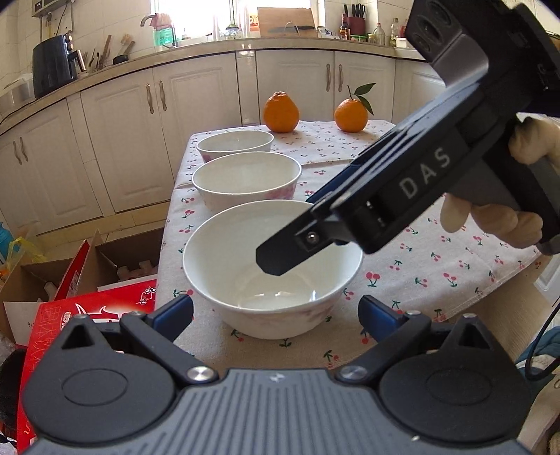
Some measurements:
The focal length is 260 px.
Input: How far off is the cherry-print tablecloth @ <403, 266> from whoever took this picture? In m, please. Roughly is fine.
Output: 0.22 m
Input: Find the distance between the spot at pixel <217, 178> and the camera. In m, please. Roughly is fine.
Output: 0.29 m
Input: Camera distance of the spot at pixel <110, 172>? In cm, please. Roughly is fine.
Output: 110 cm
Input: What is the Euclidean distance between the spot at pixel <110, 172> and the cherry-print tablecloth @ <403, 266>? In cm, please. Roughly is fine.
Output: 134 cm
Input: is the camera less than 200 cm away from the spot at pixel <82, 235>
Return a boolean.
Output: true
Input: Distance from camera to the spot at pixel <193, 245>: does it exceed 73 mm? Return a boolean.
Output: true
